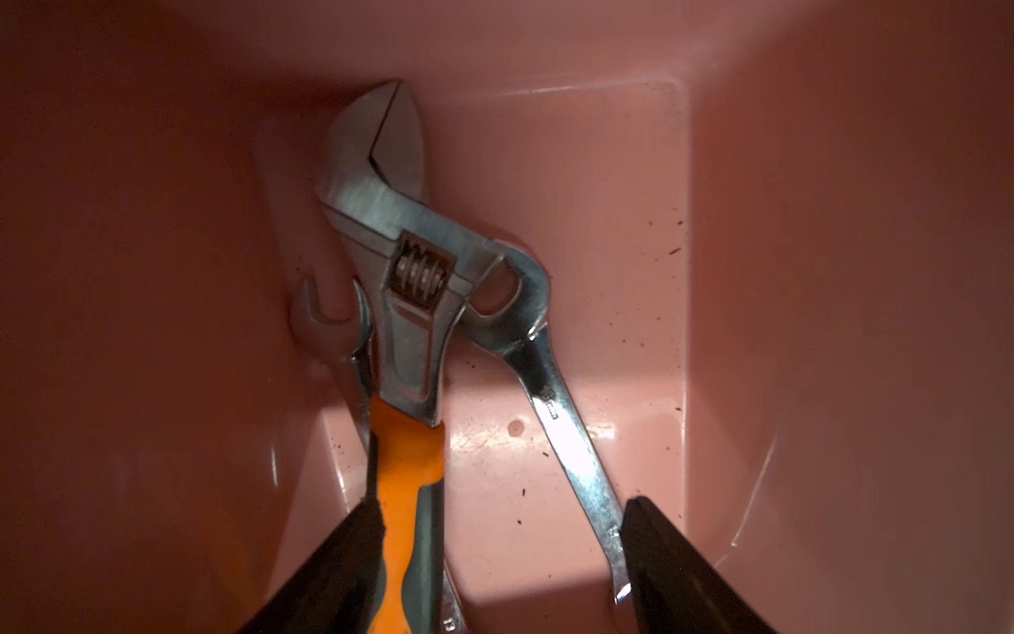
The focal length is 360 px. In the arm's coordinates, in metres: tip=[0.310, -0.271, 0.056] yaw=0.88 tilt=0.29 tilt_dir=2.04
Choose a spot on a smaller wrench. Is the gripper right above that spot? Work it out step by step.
Smaller wrench: at (508, 333)
Spot straight below the gripper: (491, 435)
Error right in the picture ≈ 0.006 m
Error up in the picture ≈ 0.039 m
Picture right, in the arm's axes = (cos(yaw), sin(yaw)) = (cos(0.88), sin(0.88)) = (0.637, 0.771)
Picture up, in the arm's axes = (-sin(yaw), cos(yaw)) = (-0.771, 0.637)
Move = error right × picture right + error up × picture up = 0.006 × (0.637, 0.771) + 0.039 × (-0.771, 0.637) = (-0.026, 0.029) m
Target = tip + move = (0.310, -0.271) + (-0.026, 0.029) = (0.284, -0.242) m
Distance to move = √((-0.026)² + 0.029²) = 0.039 m
Lined up (within 0.02 m)? 0.039 ≥ 0.02, so no
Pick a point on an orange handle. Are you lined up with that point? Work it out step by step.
Orange handle: at (406, 443)
Spot straight below the gripper: (491, 435)
Error right in the picture ≈ -0.027 m
Error up in the picture ≈ 0.010 m, after correcting for the viewing angle (in raw pixels, the point is below the landing spot)
Picture right, in the arm's axes = (cos(yaw), sin(yaw)) = (cos(0.88), sin(0.88)) = (0.637, 0.771)
Picture up, in the arm's axes = (-sin(yaw), cos(yaw)) = (-0.771, 0.637)
Move = error right × picture right + error up × picture up = -0.027 × (0.637, 0.771) + 0.010 × (-0.771, 0.637) = (-0.025, -0.014) m
Target = tip + move = (0.310, -0.271) + (-0.025, -0.014) = (0.285, -0.285) m
Distance to move = √((-0.025)² + (-0.014)²) = 0.029 m
Lined up (within 0.02 m)? 0.029 ≥ 0.02, so no
